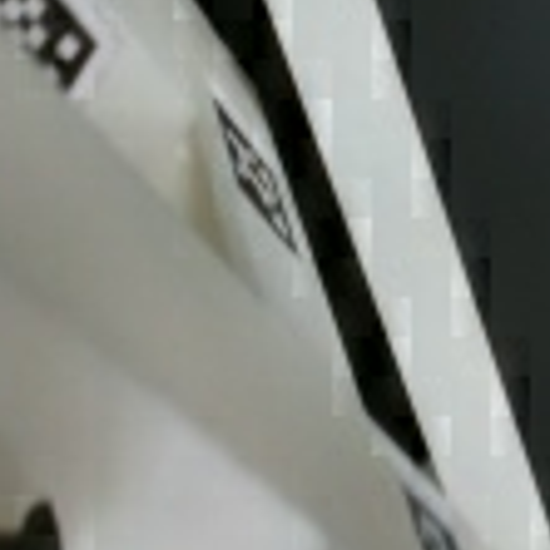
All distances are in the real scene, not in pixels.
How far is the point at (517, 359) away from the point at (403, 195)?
63 mm
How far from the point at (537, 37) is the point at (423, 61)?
31 mm
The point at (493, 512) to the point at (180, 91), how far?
106 mm
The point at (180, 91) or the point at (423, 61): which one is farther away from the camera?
the point at (423, 61)
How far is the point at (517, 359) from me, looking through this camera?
221 mm
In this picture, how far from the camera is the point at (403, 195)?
178 mm
